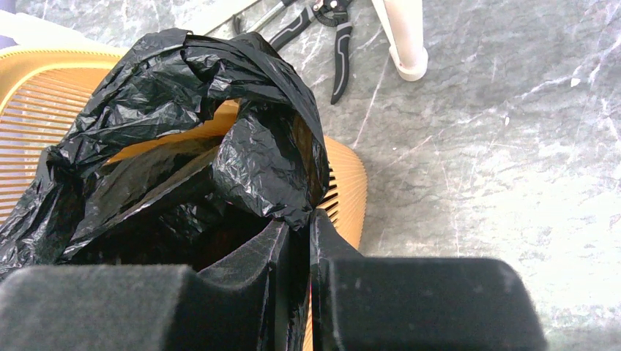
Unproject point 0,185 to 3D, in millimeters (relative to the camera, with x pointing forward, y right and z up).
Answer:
(225, -226, -8)

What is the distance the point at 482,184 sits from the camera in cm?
37.2

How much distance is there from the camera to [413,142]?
1.293 feet

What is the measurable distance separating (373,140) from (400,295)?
15.26 inches

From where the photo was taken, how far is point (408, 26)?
23.5cm

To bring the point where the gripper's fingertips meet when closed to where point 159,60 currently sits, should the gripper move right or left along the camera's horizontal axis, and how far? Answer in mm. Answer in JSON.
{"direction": "left", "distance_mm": 50}

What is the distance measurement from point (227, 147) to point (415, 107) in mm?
323

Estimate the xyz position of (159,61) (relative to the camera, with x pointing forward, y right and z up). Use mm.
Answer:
(113, -56, 40)

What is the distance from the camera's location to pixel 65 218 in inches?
5.02

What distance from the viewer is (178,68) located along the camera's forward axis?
0.112 metres

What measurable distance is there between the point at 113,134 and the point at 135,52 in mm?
32

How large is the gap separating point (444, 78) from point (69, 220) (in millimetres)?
382

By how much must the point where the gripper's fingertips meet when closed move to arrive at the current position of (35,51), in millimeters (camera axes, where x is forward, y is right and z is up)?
(31, -155, 89)

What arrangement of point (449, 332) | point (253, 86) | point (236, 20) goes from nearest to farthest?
point (449, 332) → point (253, 86) → point (236, 20)

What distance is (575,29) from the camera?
13.28 inches

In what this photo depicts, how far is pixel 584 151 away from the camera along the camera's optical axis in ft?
1.114

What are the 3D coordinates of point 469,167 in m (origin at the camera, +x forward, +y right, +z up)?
(0.376, 0.182, 0.007)

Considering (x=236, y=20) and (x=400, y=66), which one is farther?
(x=236, y=20)

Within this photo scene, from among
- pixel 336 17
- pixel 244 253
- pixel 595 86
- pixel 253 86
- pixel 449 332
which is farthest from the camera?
pixel 336 17

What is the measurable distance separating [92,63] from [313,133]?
0.153m

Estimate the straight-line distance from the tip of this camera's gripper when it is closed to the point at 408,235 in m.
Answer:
0.286

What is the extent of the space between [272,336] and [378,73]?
37.4 cm

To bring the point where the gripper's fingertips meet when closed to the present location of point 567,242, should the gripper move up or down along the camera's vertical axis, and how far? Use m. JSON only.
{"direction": "down", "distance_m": 0.057}

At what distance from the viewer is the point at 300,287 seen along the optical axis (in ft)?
0.414

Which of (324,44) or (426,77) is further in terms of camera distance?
(324,44)

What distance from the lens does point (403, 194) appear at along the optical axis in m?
0.401

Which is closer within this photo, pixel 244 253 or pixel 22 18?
pixel 244 253
